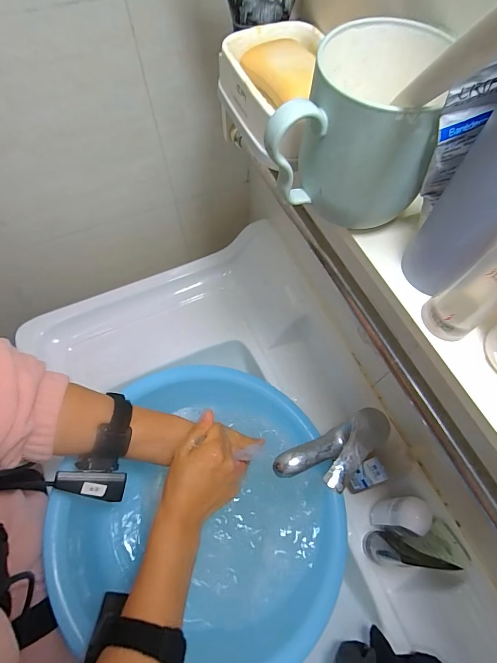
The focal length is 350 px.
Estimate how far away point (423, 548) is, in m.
0.43
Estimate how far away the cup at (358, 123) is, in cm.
21.2
